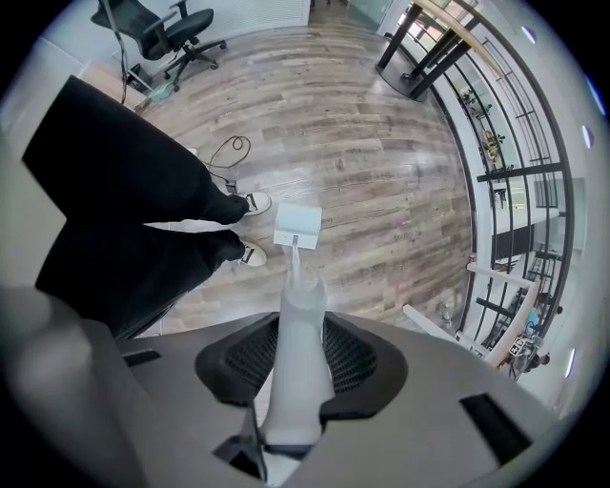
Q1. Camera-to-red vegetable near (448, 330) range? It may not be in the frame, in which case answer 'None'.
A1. None

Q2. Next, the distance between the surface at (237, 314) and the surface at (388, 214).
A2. 117.8 cm

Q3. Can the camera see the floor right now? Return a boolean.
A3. true

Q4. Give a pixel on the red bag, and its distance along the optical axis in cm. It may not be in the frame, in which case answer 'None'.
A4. None

